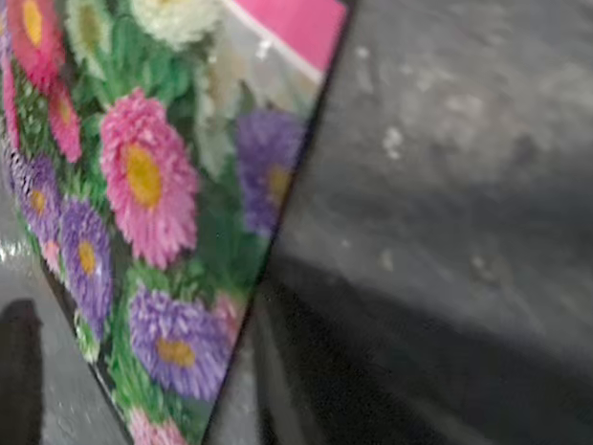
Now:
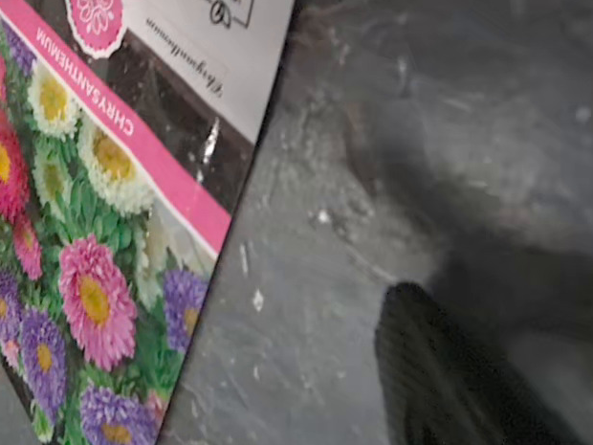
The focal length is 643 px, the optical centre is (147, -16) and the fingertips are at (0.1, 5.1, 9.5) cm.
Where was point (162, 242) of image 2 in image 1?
[234, 75]
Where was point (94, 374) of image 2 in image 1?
[145, 275]
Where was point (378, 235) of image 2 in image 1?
out of view
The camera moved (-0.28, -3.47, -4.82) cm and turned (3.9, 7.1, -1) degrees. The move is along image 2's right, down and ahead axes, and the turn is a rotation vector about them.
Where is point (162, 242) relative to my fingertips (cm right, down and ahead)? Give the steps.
In image 1: (234, 75)
Lens distortion: small, but non-square pixels can throw off triangulation
Estimated depth ≈ 14.4 cm
Right of the camera ≈ 0.3 cm
Down from the camera ≈ 5.4 cm
Offset = (right, down, depth) − fingertips = (0.3, 5.4, 14.4) − (0.1, 5.1, 9.5) = (0.2, 0.3, 4.9) cm
Between the fingers? no
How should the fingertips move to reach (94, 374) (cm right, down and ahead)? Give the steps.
In image 1: (145, 275)
Lens distortion: small, but non-square pixels can throw off triangulation
Estimated depth ≈ 17.3 cm
Right of the camera ≈ -1.4 cm
Down from the camera ≈ 9.8 cm
Offset = (right, down, depth) − fingertips = (-1.4, 9.8, 17.3) − (0.1, 5.1, 9.5) = (-1.5, 4.7, 7.8) cm
Between the fingers? no
